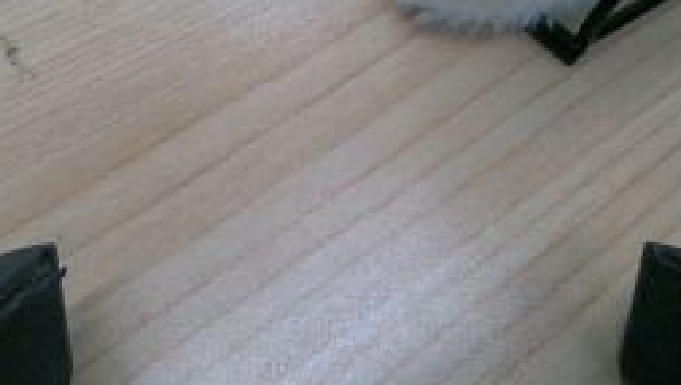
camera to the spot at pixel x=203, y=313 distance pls 10cm
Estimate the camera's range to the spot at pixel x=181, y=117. 12cm
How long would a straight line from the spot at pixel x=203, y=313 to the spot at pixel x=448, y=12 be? 9cm
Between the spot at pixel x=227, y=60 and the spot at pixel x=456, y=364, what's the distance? 8cm
